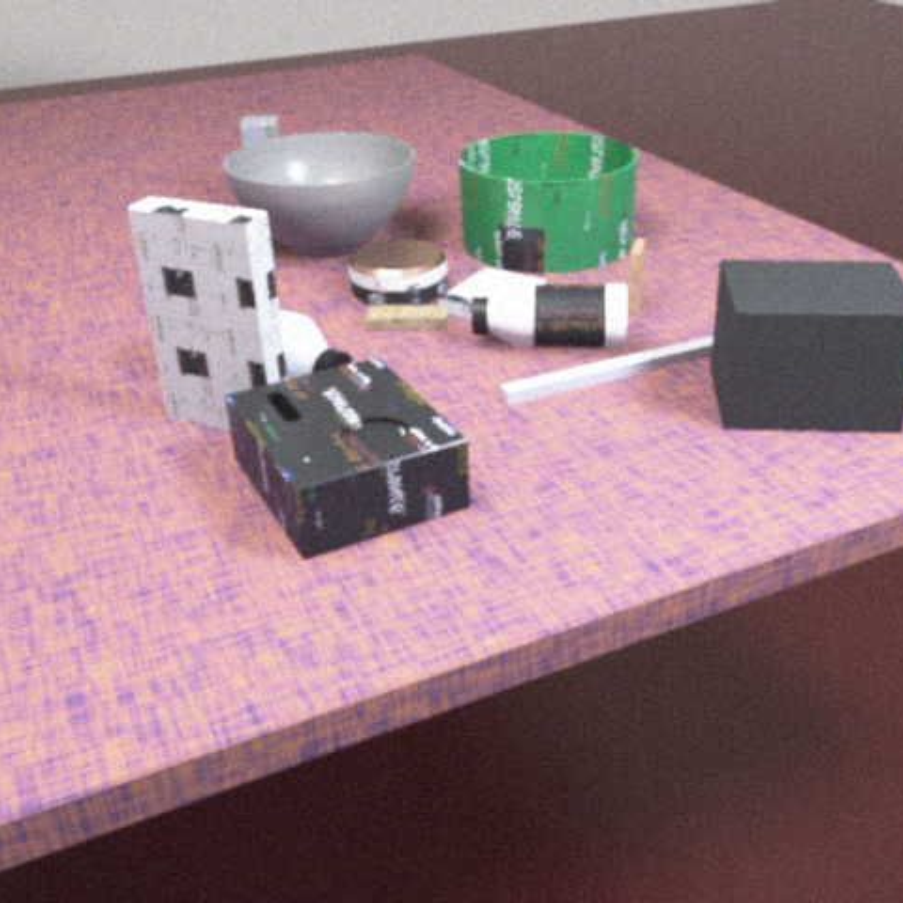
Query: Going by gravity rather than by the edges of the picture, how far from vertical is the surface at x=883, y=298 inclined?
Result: approx. 90°
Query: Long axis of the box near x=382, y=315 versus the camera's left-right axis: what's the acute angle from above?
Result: approx. 4°
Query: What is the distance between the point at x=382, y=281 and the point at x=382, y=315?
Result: approx. 4.0 centimetres
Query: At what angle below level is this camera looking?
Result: approx. 31°
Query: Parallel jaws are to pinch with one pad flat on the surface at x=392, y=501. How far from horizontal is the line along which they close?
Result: approx. 0°
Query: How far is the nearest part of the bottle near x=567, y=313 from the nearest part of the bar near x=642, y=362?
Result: approx. 1.8 centimetres
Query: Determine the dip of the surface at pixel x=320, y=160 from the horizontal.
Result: approx. 69°
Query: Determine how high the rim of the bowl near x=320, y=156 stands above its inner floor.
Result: approx. 8.1 centimetres
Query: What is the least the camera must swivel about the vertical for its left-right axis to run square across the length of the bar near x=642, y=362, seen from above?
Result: approx. 68°
